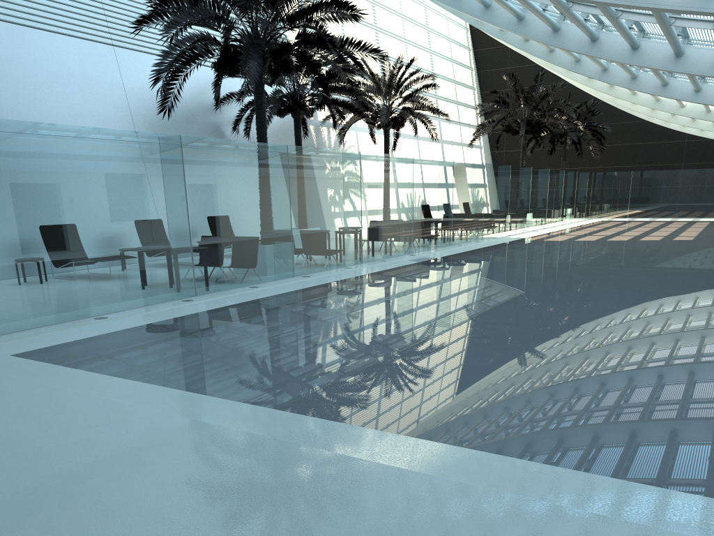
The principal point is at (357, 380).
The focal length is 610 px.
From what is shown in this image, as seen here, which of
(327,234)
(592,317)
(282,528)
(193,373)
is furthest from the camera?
(327,234)

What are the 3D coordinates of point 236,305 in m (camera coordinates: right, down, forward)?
(-1.99, -1.25, 10.02)

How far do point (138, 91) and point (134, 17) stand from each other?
2.14 m

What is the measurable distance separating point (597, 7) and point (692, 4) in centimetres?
382

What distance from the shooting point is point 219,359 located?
6657mm

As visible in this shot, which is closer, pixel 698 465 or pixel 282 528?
pixel 282 528

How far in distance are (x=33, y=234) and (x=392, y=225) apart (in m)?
10.0

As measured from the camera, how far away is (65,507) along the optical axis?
11.2 feet

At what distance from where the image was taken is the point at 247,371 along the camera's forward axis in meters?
6.18

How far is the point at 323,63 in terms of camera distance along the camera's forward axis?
1918 centimetres

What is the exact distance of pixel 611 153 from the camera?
120ft

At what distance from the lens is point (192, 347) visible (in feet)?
23.7

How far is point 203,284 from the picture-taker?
1082 cm

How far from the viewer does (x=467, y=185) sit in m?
20.4

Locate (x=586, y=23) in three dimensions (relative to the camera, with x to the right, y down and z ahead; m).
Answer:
(4.90, -7.65, 13.01)

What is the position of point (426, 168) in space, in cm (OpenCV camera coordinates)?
(201, -616, 1763)

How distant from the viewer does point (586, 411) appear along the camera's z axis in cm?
485

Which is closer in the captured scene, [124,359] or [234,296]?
[124,359]

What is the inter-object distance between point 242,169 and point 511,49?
33796mm

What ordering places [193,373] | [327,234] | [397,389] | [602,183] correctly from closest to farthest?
1. [397,389]
2. [193,373]
3. [327,234]
4. [602,183]

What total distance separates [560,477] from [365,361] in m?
3.09

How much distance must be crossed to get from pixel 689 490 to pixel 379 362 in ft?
11.2

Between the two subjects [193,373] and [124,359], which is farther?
[124,359]
